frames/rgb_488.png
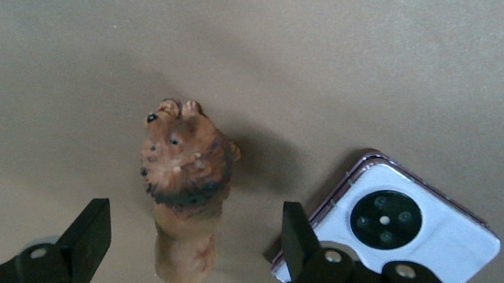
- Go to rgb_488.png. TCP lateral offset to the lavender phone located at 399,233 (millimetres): right by 94
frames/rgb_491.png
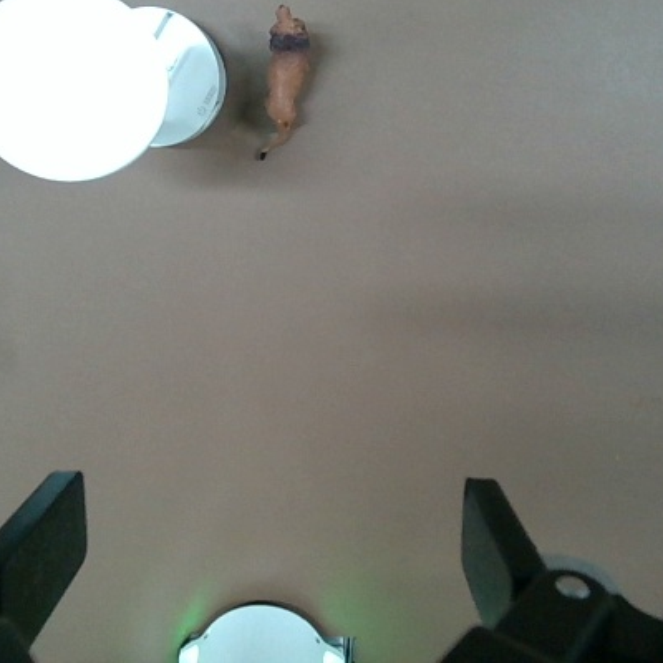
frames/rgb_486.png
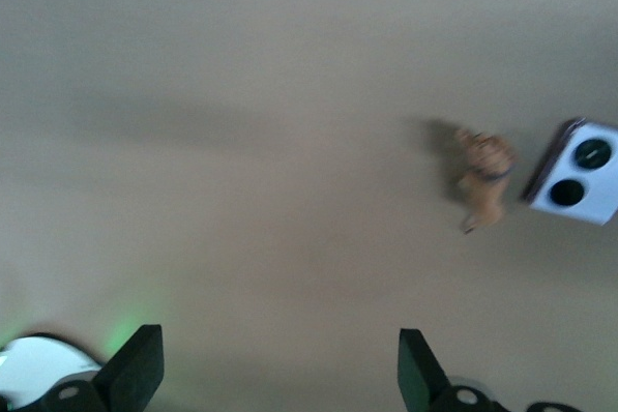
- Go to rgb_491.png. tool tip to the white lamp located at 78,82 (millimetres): 301
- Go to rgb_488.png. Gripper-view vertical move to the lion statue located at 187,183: up
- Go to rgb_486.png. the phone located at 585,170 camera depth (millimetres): 342
